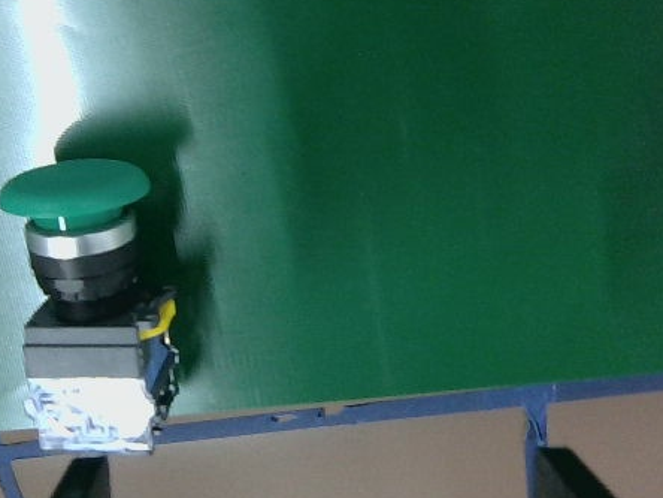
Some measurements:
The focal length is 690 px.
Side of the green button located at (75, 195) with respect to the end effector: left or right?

left

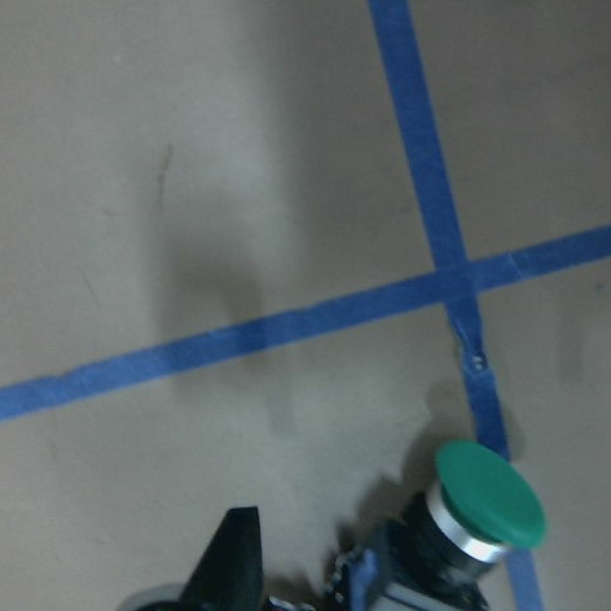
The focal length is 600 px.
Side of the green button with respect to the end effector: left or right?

right

